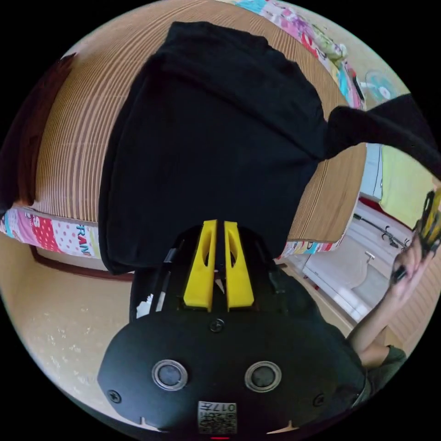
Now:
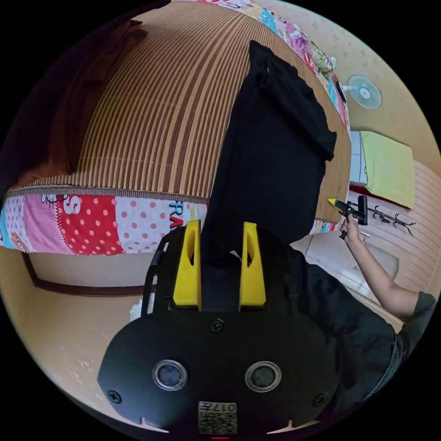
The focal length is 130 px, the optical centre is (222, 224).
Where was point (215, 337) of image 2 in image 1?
on the gripper
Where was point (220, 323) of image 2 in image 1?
on the gripper
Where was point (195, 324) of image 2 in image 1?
on the gripper
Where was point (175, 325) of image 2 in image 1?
on the gripper
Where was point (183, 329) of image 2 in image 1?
on the gripper
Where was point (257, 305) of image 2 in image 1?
on the gripper
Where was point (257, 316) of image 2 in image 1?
on the gripper
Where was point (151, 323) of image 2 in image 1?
on the gripper
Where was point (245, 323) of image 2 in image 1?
on the gripper
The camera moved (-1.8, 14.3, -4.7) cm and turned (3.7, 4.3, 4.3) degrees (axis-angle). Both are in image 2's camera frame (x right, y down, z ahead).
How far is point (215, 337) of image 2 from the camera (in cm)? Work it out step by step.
In image 1: it moves with the camera, so can't triangulate
Estimated depth ≈ 4.1 cm
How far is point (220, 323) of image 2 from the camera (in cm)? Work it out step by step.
In image 1: it moves with the camera, so can't triangulate
Estimated depth ≈ 4.7 cm
